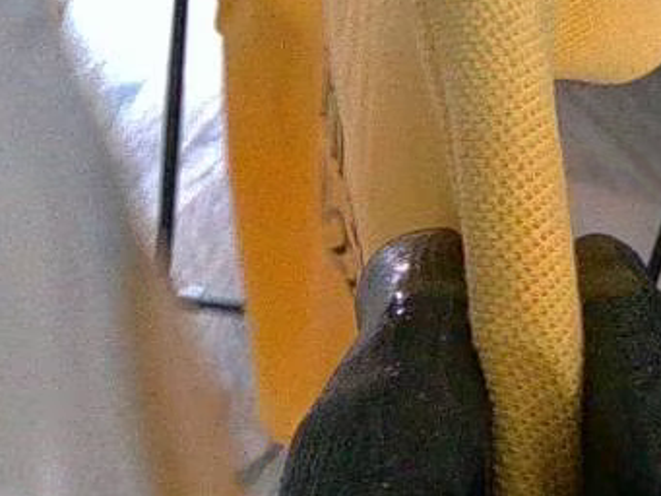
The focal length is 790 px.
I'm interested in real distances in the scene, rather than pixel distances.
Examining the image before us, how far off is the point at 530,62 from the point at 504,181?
0.035ft

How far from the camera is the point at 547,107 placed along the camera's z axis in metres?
0.067

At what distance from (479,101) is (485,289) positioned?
0.016 meters

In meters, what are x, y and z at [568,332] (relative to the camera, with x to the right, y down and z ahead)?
(0.020, 0.007, 0.064)

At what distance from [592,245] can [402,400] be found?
2.7cm

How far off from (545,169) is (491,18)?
0.046 feet

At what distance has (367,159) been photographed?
0.395 ft

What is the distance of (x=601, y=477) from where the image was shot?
0.196ft

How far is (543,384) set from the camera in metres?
0.064

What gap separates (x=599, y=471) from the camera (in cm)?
6.0

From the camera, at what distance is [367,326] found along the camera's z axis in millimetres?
70

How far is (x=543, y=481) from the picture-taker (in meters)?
0.064

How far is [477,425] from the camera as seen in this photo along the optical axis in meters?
0.061

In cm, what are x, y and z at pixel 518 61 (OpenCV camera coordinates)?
(1.6, -1.6, 6.6)

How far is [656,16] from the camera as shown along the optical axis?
12.3 centimetres

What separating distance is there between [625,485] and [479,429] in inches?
0.46

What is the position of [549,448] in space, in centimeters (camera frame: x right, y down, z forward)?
(1.8, 1.6, 6.4)
